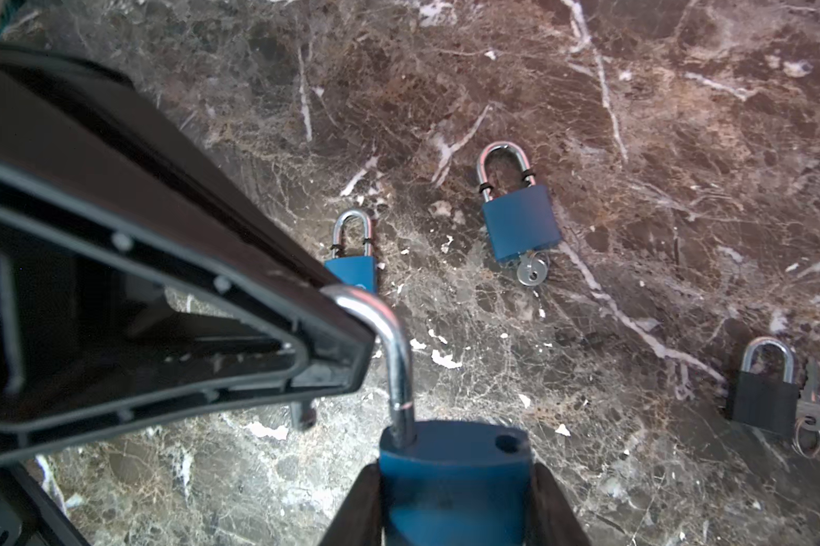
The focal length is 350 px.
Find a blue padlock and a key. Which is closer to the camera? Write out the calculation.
Blue padlock: at (522, 224), depth ≈ 23.2 cm
Key: at (815, 413), depth ≈ 20.1 cm
Compare the depths: 20.1 < 23.2
Answer: key
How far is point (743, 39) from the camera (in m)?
0.248
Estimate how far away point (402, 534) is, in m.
0.083
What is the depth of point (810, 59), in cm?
23.9
